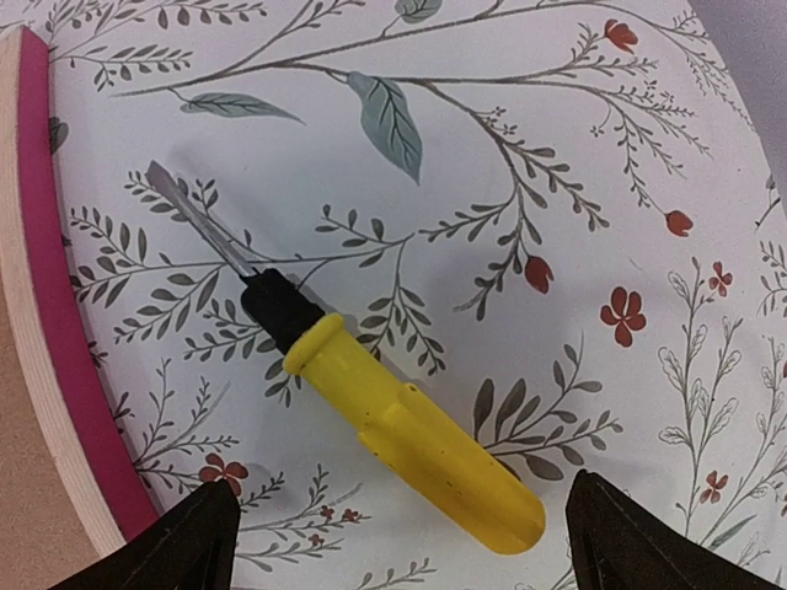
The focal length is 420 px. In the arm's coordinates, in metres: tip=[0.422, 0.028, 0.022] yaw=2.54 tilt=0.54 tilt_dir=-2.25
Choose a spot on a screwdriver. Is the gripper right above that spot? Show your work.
Screwdriver: pixel (400, 424)
Going straight down, the gripper lands at: (398, 486)
Error right in the image ≈ 0.001 m
Error up in the image ≈ 0.021 m
Image right, in the arm's axes = (cos(yaw), sin(yaw)) = (cos(2.54), sin(2.54)) = (-0.824, 0.566)
Image up, in the arm's axes = (-sin(yaw), cos(yaw)) = (-0.566, -0.824)
Move = error right × image right + error up × image up = 0.001 × (-0.824, 0.566) + 0.021 × (-0.566, -0.824) = (-0.013, -0.017) m
Target = tip + move = (0.422, 0.028) + (-0.013, -0.017) = (0.409, 0.011) m
Distance to move = √((-0.013)² + (-0.017)²) = 0.021 m
Lined up (within 0.02 m)? 0.021 ≥ 0.02, so no
